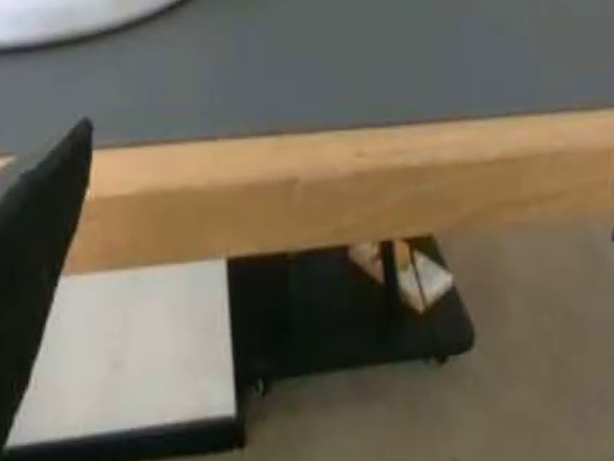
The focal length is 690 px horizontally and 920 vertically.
Q1. Report the depth value at the spot at pixel column 380, row 453.
[A] 1.238 m
[B] 2.351 m
[C] 4.466 m
[D] 8.484 m
A1. [A]

Q2. For this image, determine the depth of the spot at pixel column 427, row 431.
[A] 0.257 m
[B] 1.268 m
[C] 0.437 m
[D] 0.744 m
A2. [B]

Q3. closer to camera: the spot at pixel column 26, row 43 or the spot at pixel column 328, row 267?
[A] the spot at pixel column 26, row 43
[B] the spot at pixel column 328, row 267
A3. [A]

Q4. dist the spot at pixel column 475, row 27 to the spot at pixel column 41, row 77?
[A] 0.409 m
[B] 0.187 m
A4. [B]

Q5. Could you tell me how far apart the spot at pixel column 482, row 214 and the spot at pixel column 427, row 431 really are?
[A] 2.073 m
[B] 1.071 m
A5. [B]

Q6. Along the viewing direction, how far away is the spot at pixel column 41, row 77?
[A] 0.154 m
[B] 0.049 m
[C] 0.087 m
[D] 0.274 m
A6. [D]

Q7. Compute the depth of the spot at pixel column 475, row 27 in camera coordinates.
[A] 0.306 m
[B] 0.443 m
A7. [A]

Q8. Measure the straight-line distance from the spot at pixel column 328, row 267 to the spot at pixel column 380, row 453.
[A] 1.163 m
[B] 0.334 m
[C] 0.623 m
[D] 2.172 m
A8. [B]

